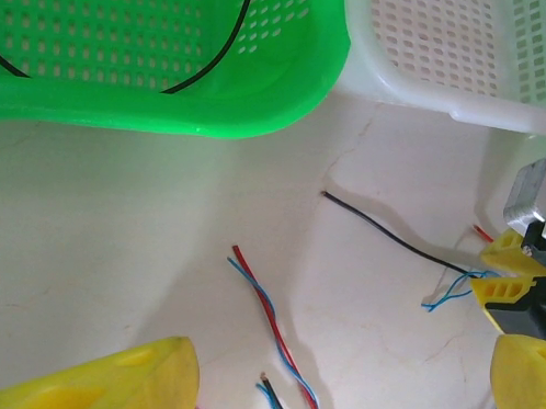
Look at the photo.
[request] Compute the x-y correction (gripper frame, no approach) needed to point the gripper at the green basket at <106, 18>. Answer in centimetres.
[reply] Move 13.0 cm to the left and 5.9 cm up.
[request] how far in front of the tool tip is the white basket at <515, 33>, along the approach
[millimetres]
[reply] Looks like 346 mm.
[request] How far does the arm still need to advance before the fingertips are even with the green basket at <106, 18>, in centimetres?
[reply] 18.5 cm along the approach axis.
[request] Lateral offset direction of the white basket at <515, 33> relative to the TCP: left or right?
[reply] Should be right.
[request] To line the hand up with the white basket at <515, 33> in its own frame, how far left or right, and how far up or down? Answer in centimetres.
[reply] To line the gripper up with the white basket at <515, 33> in its own frame, it should move 15.7 cm to the right and 3.8 cm up.
